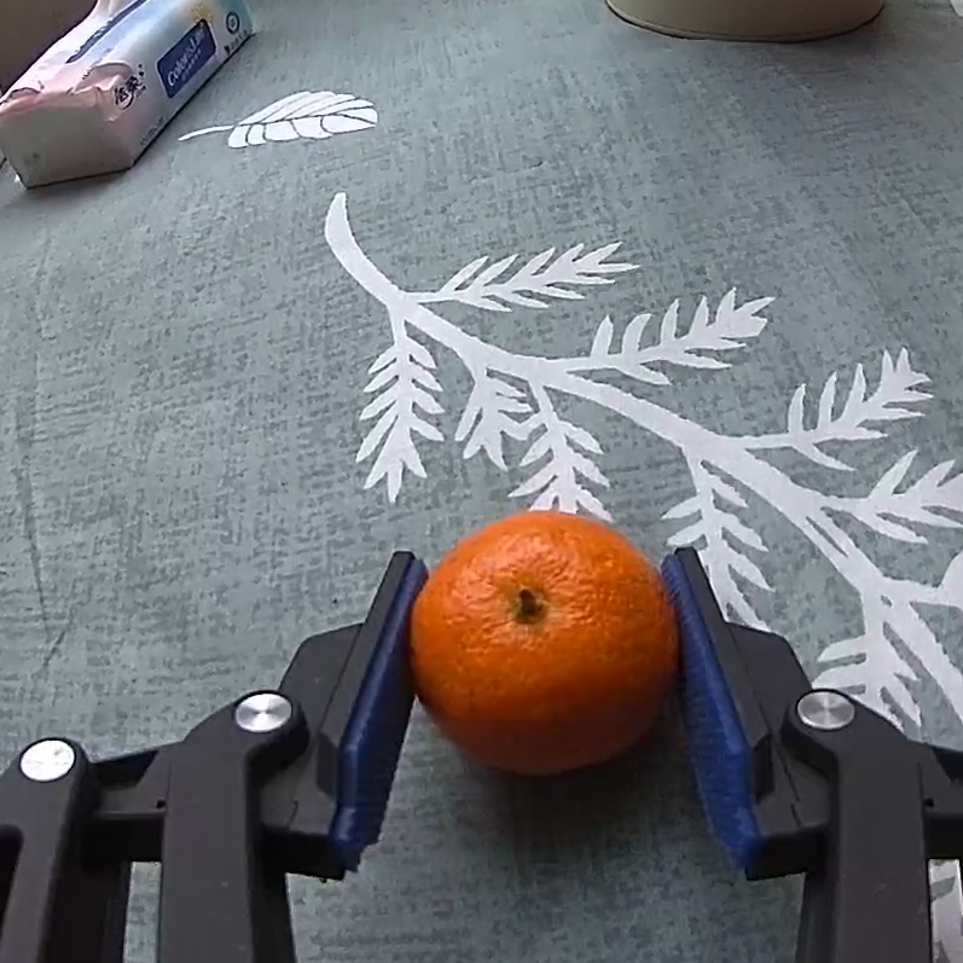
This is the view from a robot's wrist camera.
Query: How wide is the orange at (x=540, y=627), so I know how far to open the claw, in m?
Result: 0.036 m.
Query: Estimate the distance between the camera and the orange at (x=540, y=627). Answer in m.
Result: 0.092 m.
